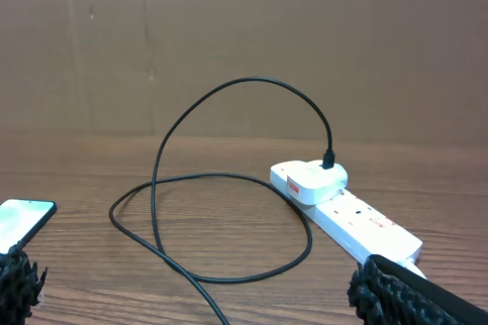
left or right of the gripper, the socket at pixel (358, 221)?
right
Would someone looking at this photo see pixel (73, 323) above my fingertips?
no
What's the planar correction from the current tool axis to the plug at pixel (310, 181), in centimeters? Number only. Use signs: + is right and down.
[12.4, 12.1]
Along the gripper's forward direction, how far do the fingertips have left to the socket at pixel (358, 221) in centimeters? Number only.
22.0
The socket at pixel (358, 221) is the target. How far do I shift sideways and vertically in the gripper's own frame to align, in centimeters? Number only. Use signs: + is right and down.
[16.7, 14.7]
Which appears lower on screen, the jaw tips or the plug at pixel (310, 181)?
the jaw tips
